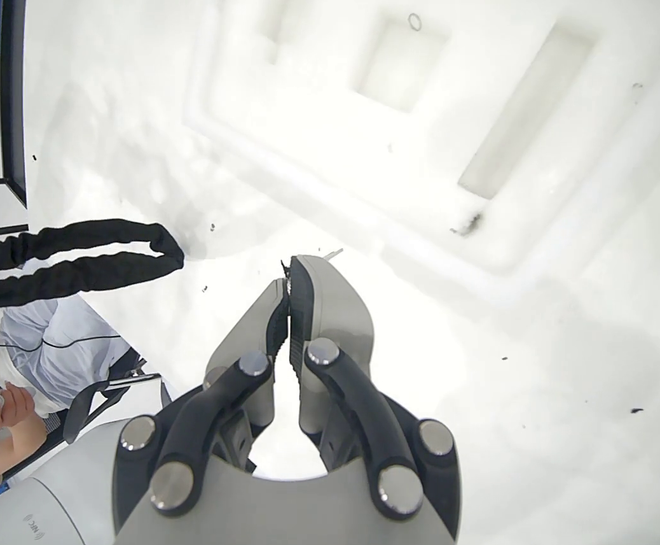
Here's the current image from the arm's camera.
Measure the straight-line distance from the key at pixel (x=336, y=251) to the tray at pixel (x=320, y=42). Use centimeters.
I get 15.8 cm.
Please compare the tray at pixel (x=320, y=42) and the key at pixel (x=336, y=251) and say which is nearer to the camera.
Pretty sure it's the tray.
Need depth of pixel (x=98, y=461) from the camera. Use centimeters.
About 43.8 cm.
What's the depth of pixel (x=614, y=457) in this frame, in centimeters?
Roughly 22.5 cm from the viewpoint.
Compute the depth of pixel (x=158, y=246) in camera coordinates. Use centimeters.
31.7 cm.
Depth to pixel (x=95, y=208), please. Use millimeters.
423 mm, roughly.
